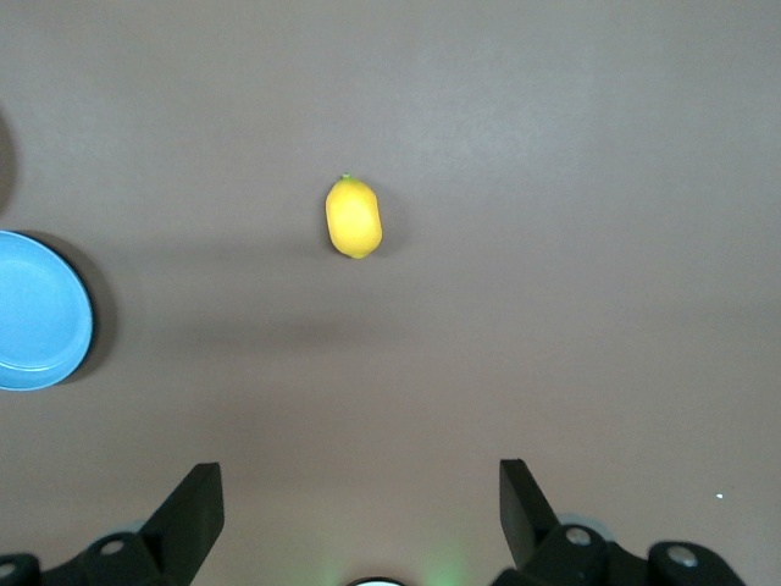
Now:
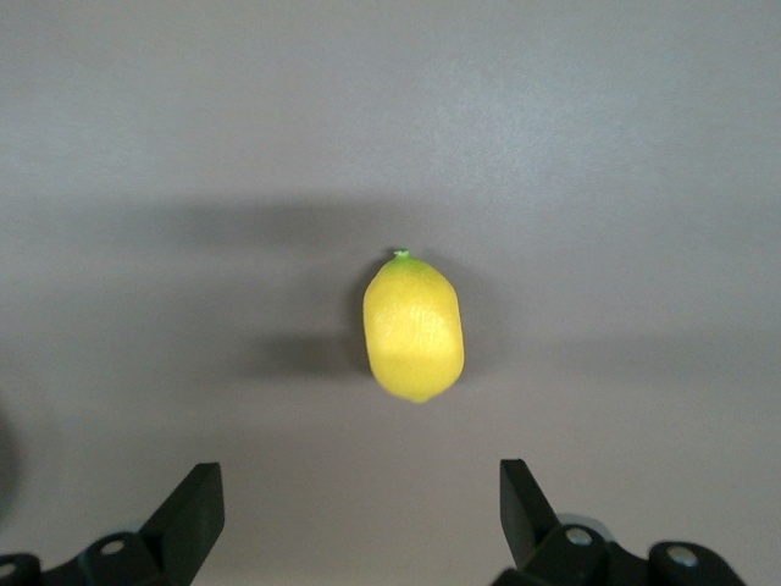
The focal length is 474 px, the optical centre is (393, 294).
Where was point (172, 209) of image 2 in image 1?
[213, 155]
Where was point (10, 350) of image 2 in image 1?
[110, 246]
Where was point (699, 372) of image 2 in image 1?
[521, 247]
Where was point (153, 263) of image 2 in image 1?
[201, 188]
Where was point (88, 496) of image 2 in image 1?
[156, 341]
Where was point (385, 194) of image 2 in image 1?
[336, 145]
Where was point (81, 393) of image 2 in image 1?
[154, 272]
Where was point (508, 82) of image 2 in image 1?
[402, 81]
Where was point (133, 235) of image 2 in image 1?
[189, 171]
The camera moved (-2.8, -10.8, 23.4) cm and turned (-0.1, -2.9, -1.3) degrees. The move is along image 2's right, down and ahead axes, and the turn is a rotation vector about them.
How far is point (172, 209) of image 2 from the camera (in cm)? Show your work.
Same point in image 1: (213, 155)
Lens distortion: small
Without the rotation = (213, 155) rotated by (0.1, 2.9, 1.3) degrees = (243, 153)
Shift in x = 243 - 172 = 71 px
Pixels from centre = 243 - 393 = -150 px
Depth = (focal length · move right - pixels from centre · move ahead) / shift = (474 · (-2.8) - (-150) · 23.4) / 71 = (-1327.2 - (-3510)) / 71 = 2182.8 / 71 = 30.7 cm
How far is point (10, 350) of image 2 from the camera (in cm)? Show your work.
Same point in image 1: (110, 246)
Lens distortion: small
Without the rotation = (110, 246) rotated by (0.1, 2.9, 1.3) degrees = (143, 241)
Shift in x = 143 - 10 = 133 px
Pixels from centre = 143 - 393 = -250 px
Depth = (focal length · move right - pixels from centre · move ahead) / shift = (474 · (-2.8) - (-250) · 23.4) / 133 = (-1327.2 - (-5850)) / 133 = 4522.8 / 133 = 34.0 cm
